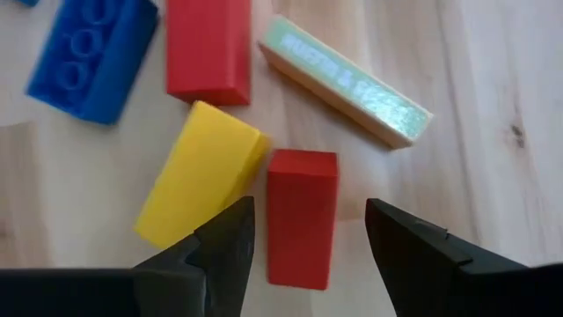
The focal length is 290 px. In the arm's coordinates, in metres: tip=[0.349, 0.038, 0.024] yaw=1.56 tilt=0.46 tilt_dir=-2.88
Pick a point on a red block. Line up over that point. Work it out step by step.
Red block: pixel (302, 217)
Where the gripper would land: (314, 207)
Offset right in the image ≈ -0.005 m
Offset up in the image ≈ -0.005 m
Image right, in the arm's axes = (cos(yaw), sin(yaw)) = (cos(1.56), sin(1.56)) = (0.011, 1.000)
Image up, in the arm's axes = (-sin(yaw), cos(yaw)) = (-1.000, 0.011)
Move = offset right × image right + offset up × image up = -0.005 × (0.011, 1.000) + (-0.005) × (-1.000, 0.011) = (0.005, -0.005) m
New position = tip + move = (0.349, 0.038) + (0.005, -0.005) = (0.354, 0.033) m
Distance to move = √(0.005² + (-0.005)²) = 0.007 m
Lined up already (within 0.02 m)? 0.007 < 0.02, so yes
